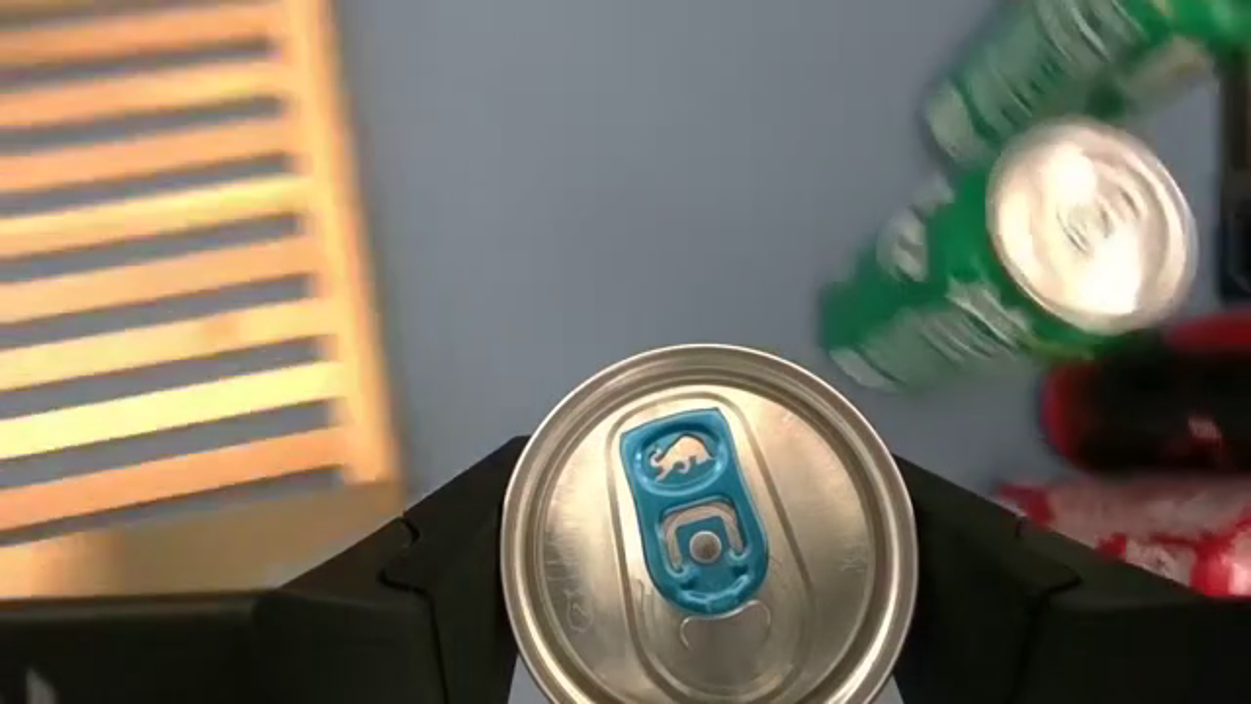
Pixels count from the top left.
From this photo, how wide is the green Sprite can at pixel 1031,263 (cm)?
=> It's about 5.6 centimetres across.
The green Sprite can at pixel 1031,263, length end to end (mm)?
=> I'd put the green Sprite can at pixel 1031,263 at 124 millimetres.
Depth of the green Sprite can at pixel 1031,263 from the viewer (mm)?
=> Estimated at 162 millimetres.
